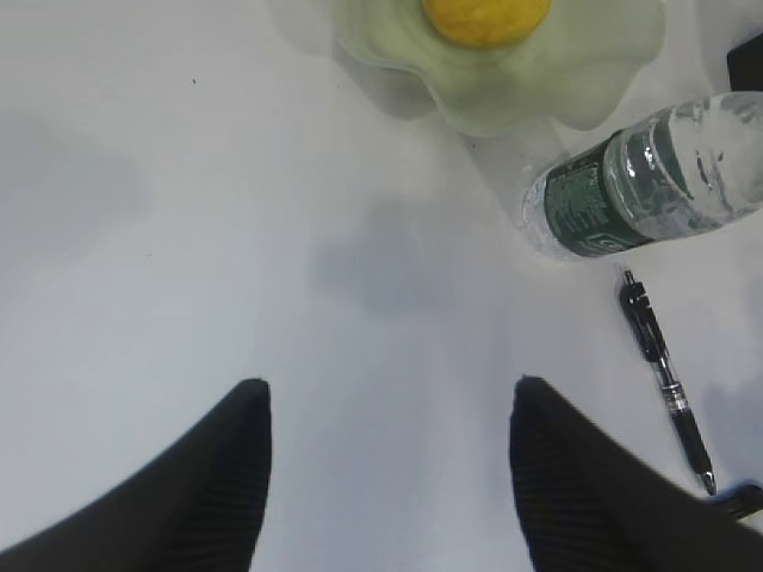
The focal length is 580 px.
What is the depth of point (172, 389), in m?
0.285
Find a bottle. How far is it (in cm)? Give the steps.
Position in the image: (680, 175)
Edges: (633, 126), (661, 239)
Apparent size = √((661 − 633)² + (239 − 126)²) = 116 px
True size ≈ 5.5 cm
Distance = focal length × true size / apparent size = 580 × 5.5 / 116 = 27.5 cm
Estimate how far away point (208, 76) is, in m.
0.313
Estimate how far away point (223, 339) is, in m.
0.295
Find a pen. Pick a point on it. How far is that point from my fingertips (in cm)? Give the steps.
Where the fingertips would meet: at (392, 421), depth ≈ 12.0 cm
Pen: at (634, 300), depth ≈ 36.7 cm
Ahead = object depth − fingertip depth = 36.7 − 12.0 = 24.7 cm
Right of the fingertips ≈ 15.5 cm
Down from the fingertips ≈ -1.1 cm
Straight-line distance = √(ahead² + right² + down²) = √(24.7² + 15.5² + (-1.1)²) = 29.2 cm
